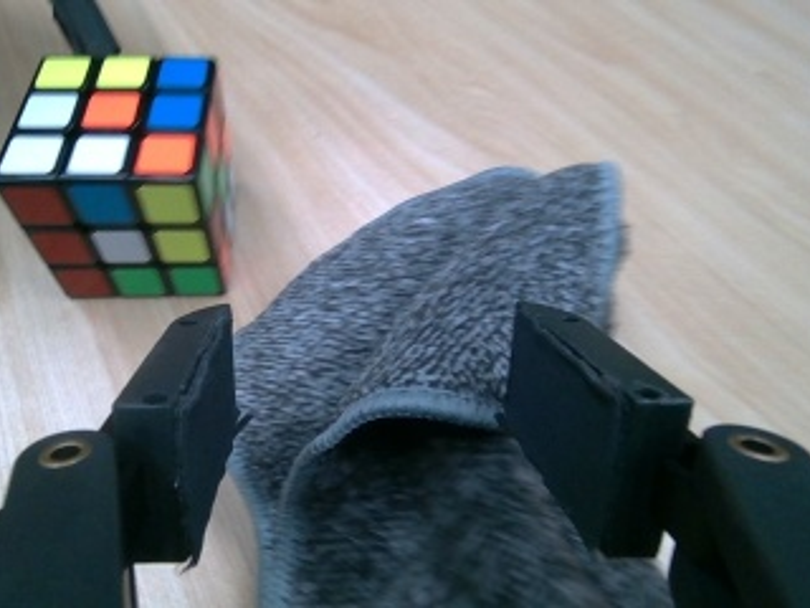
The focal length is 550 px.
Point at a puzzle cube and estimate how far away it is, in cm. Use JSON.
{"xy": [112, 171], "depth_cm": 14.7}
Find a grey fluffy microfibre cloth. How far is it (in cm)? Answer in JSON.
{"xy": [411, 518], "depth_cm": 12.4}
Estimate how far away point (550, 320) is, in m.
0.089
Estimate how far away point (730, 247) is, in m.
0.211
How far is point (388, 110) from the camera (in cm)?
25.2
